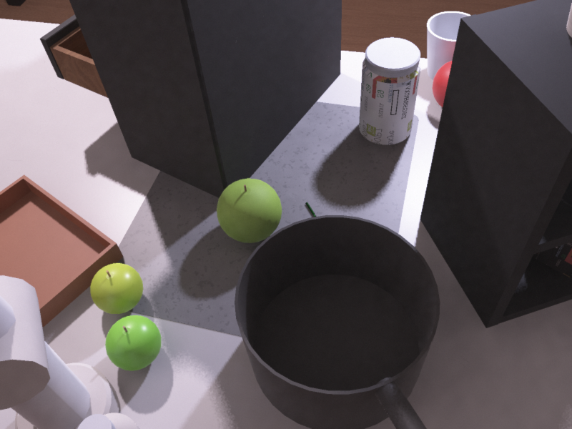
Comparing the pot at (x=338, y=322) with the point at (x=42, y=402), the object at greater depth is the pot at (x=338, y=322).
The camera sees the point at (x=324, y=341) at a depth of 25 inches.
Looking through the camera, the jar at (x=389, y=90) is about 29 inches away.
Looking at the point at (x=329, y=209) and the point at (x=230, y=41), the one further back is the point at (x=329, y=209).
